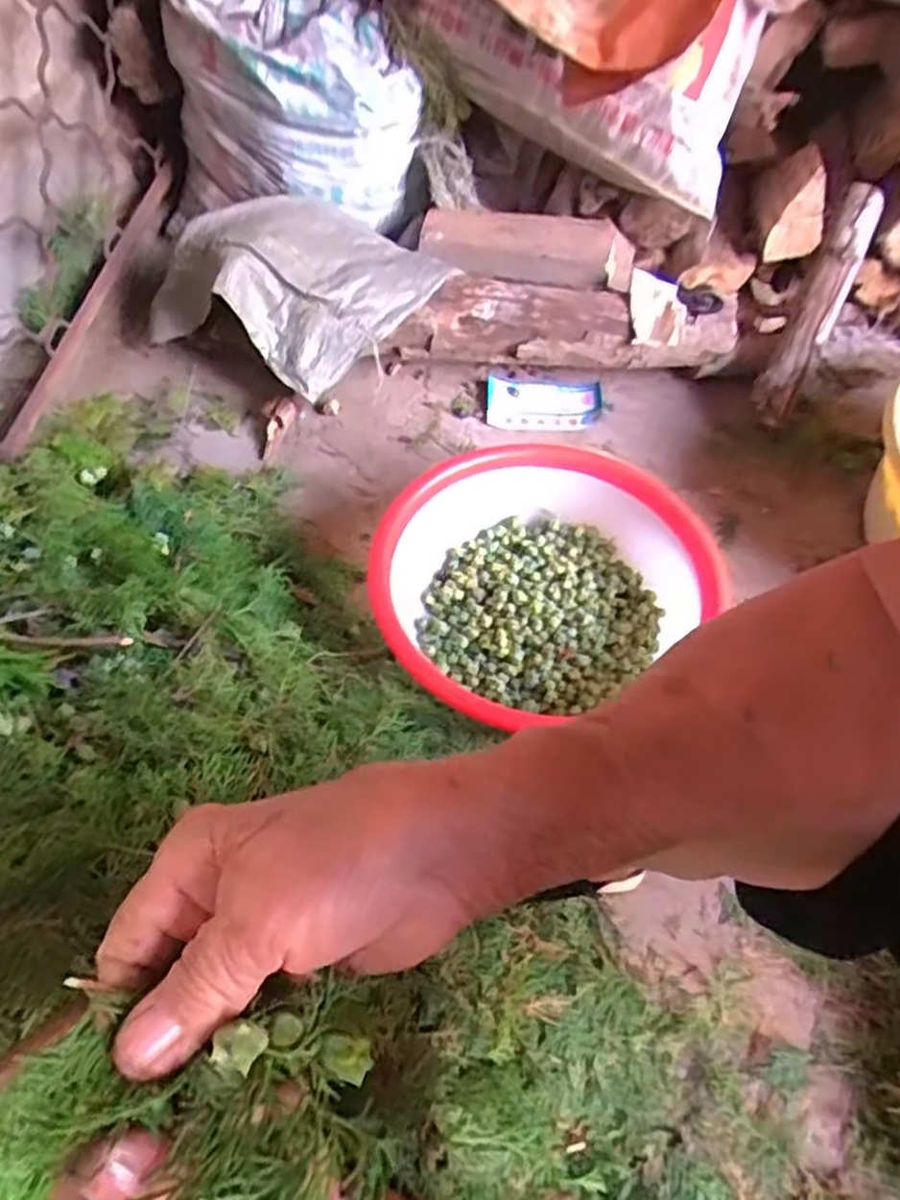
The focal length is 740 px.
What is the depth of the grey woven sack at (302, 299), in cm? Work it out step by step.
Endpoints: (186, 224), (416, 311)
Actual size ≈ 33.5 cm
Size in pixels = sqrt((416 - 186)^2 + (311 - 224)^2) = 246 px
Distance = focal length * actual size / size in pixels = 740 * 33.5 / 246 = 100.8 cm
